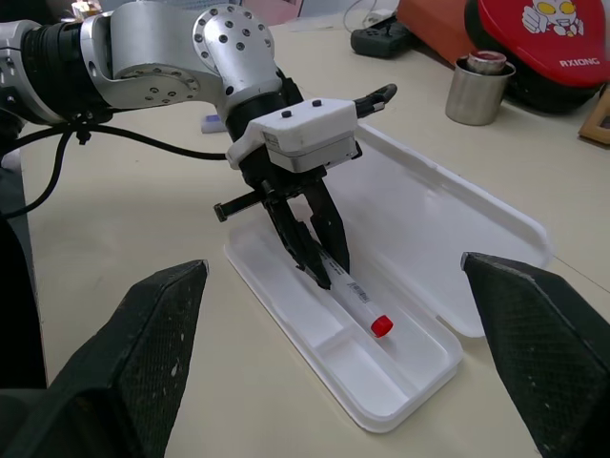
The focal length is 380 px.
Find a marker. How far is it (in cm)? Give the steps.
Location: (348, 293)
Opposite edges: (325, 268), (386, 334)
Size in pixels = √((386 − 325)² + (334 − 268)²) = 90 px
Physical size ≈ 6.5 cm
Distance = focal length × physical size / size in pixels = 380 × 6.5 / 90 = 27.4 cm
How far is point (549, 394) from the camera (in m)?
0.067
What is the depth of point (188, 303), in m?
0.089
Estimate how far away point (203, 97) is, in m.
0.265
